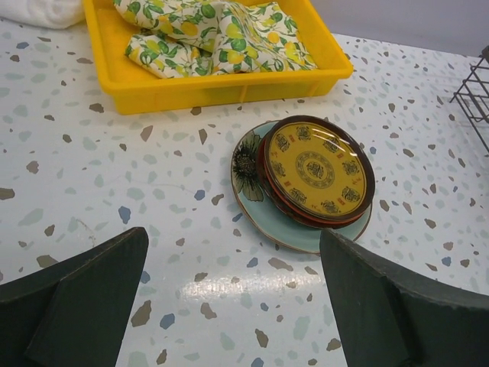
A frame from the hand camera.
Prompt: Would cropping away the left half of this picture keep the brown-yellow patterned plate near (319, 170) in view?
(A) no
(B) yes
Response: B

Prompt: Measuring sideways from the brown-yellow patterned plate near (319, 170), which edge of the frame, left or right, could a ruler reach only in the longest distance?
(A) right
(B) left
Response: B

